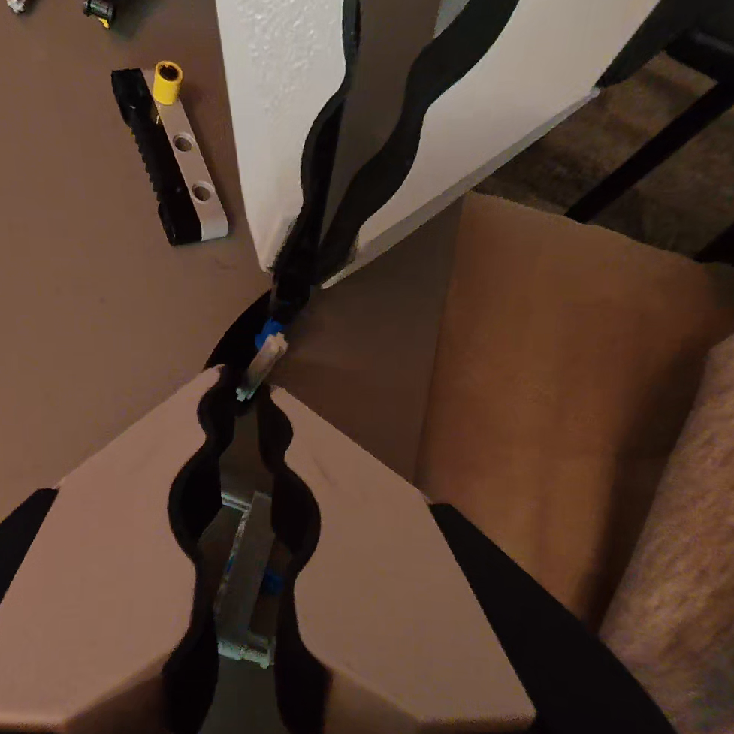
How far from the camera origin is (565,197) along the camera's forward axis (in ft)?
4.405

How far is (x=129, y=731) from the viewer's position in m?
0.058

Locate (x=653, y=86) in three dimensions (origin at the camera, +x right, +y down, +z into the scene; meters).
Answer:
(0.606, -0.607, 1.598)

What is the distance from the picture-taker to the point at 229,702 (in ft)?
0.420

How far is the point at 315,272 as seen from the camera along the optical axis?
142 mm

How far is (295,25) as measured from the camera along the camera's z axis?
0.098 m

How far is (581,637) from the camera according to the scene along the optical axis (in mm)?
76

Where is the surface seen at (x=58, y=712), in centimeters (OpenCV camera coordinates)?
(-3.3, 3.7, 5.5)

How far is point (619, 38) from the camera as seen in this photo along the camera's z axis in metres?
0.104

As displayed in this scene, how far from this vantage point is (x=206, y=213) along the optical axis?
0.166 m

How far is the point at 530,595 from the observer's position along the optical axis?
8.1cm

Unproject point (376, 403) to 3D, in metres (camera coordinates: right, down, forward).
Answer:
(0.000, 0.012, 0.176)
